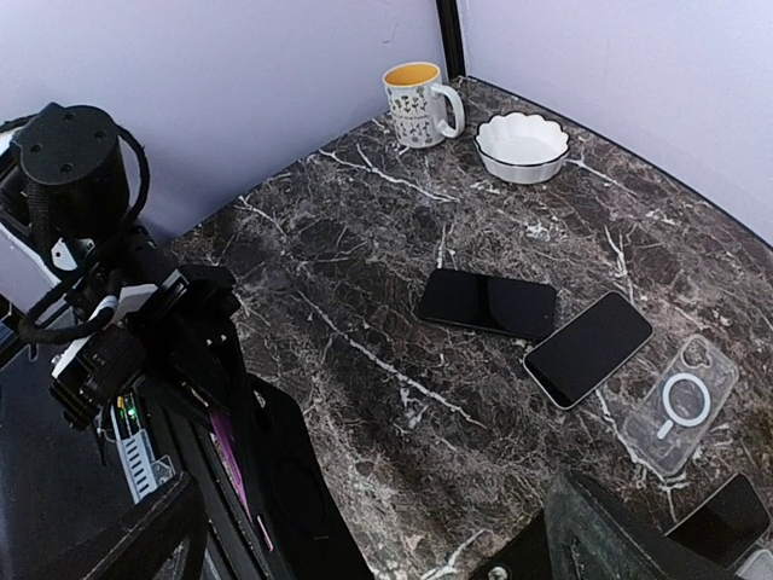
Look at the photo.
The phone @ <592, 347> appears at a camera distance of 0.377 m.
The case @ <672, 417> lies roughly 0.365 m from the fingertips.
The left-right offset of the phone @ <592, 347> with respect to the end effector is 0.218 m right.
